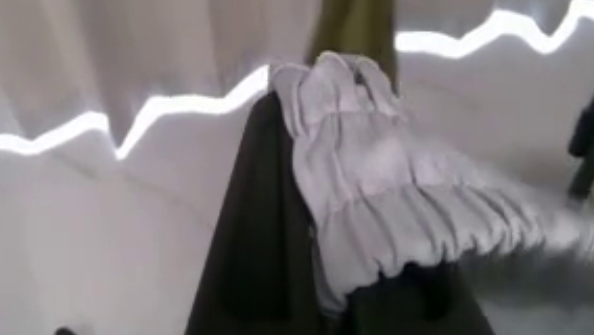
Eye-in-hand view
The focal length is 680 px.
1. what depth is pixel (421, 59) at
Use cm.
155.1 centimetres
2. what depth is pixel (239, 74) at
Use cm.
144.2 centimetres
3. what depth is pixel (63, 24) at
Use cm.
120.0 centimetres
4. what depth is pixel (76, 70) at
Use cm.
128.5 centimetres
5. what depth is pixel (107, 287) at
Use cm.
119.5 centimetres
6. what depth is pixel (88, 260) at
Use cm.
123.0 centimetres
